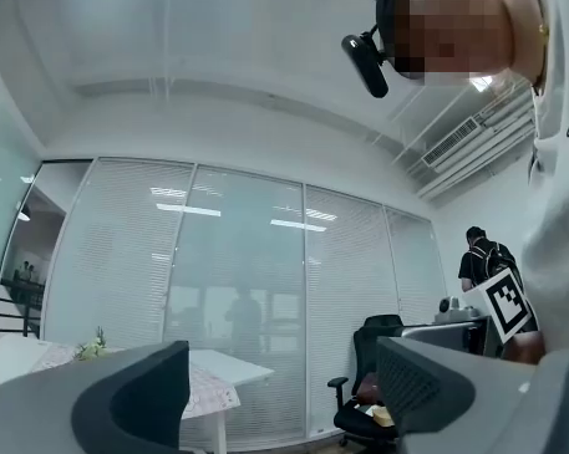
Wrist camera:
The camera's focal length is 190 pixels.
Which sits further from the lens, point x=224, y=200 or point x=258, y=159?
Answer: Point x=258, y=159
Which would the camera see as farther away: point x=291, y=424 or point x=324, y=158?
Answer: Point x=324, y=158
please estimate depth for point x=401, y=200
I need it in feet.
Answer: 8.1 feet
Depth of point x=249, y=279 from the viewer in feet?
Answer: 4.7 feet
